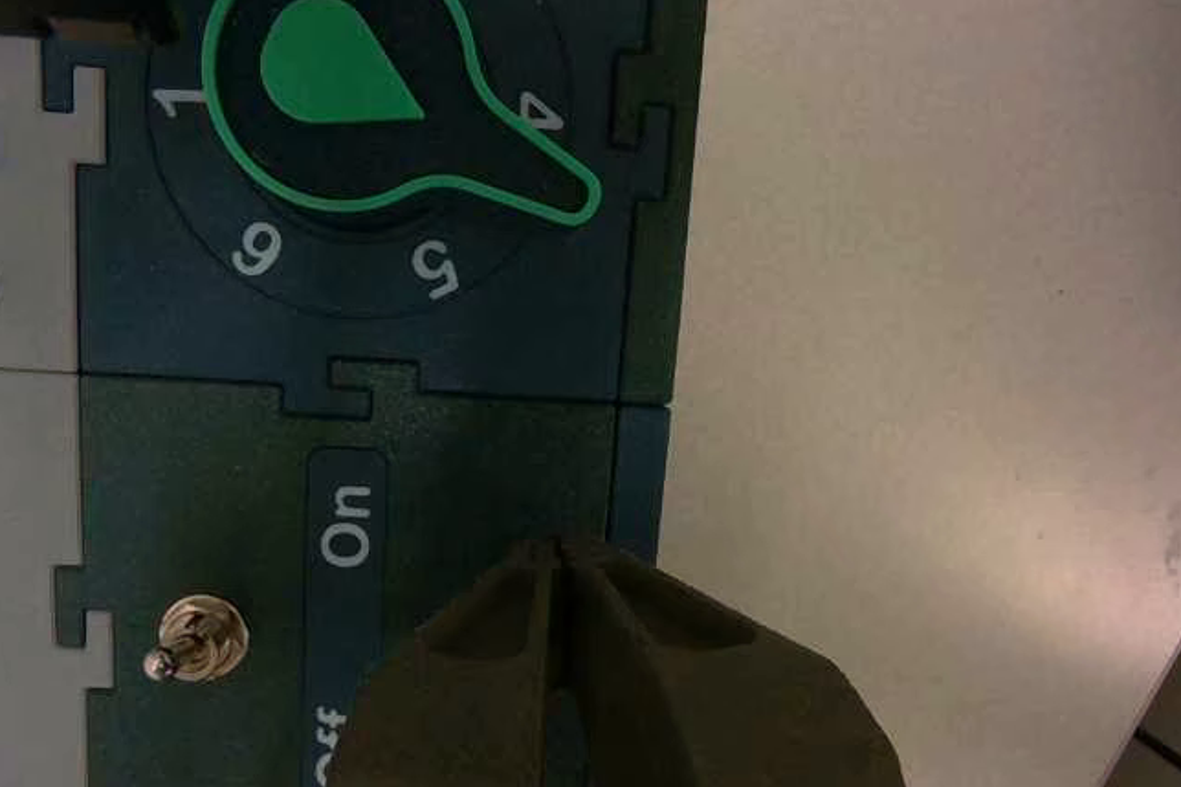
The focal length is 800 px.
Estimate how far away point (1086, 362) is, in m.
0.242
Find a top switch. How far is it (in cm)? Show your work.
Position in the image: (202, 644)
Edges: (158, 638), (248, 638)
Size in the image = 248 - 158 = 90 px
Real size ~ 1.7 cm
Distance = focal length * real size / size in the image = 800 * 1.7 / 90 = 15.1 cm
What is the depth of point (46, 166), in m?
0.138
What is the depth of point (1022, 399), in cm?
24.3
